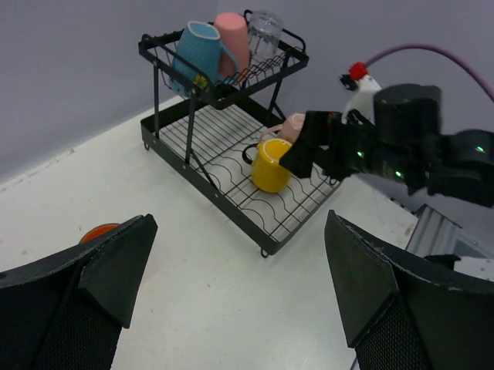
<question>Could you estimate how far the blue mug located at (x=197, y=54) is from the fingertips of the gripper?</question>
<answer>Approx. 40 cm.</answer>
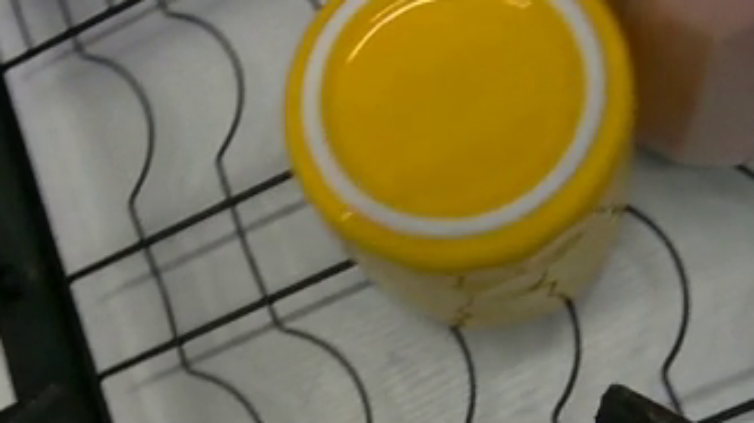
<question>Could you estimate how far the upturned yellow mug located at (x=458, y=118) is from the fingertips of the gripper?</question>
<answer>Approx. 8 cm.</answer>
